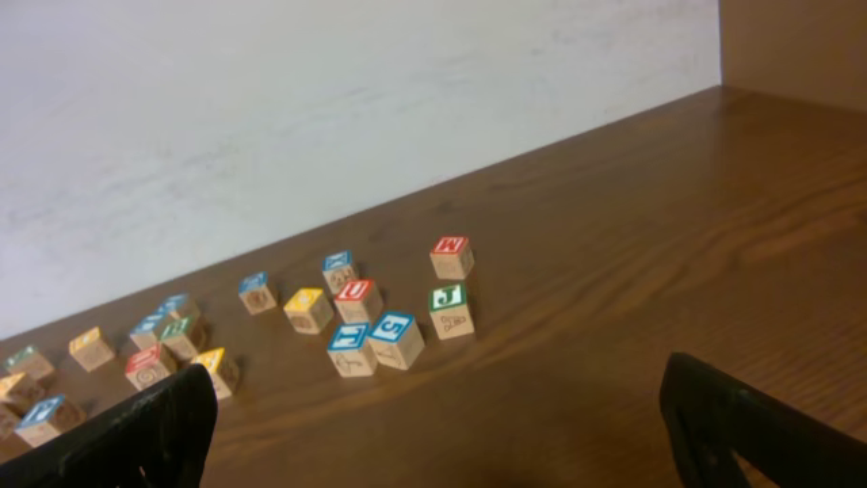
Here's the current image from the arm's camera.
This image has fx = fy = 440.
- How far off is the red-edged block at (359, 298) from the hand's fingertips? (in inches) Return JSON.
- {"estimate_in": 11.9}
